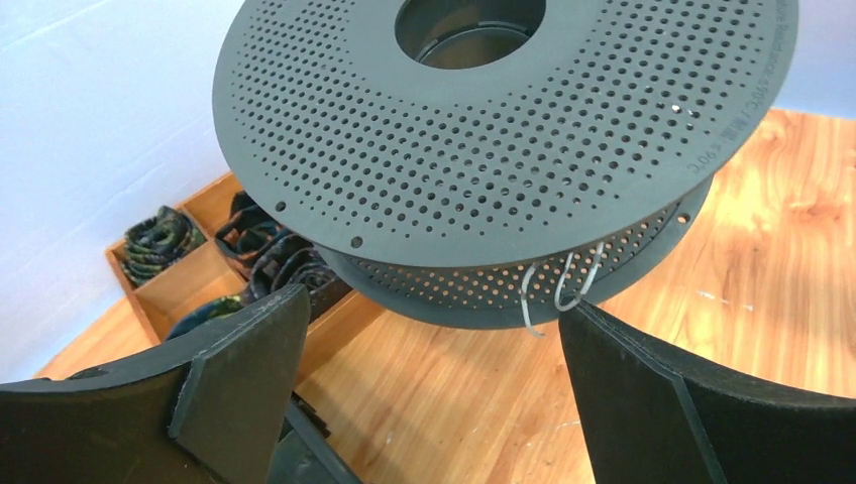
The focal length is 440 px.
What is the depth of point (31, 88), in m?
0.366
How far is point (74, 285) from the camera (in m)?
0.443
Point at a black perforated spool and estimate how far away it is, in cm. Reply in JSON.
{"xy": [464, 136], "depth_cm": 12.9}
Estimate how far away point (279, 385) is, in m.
0.124
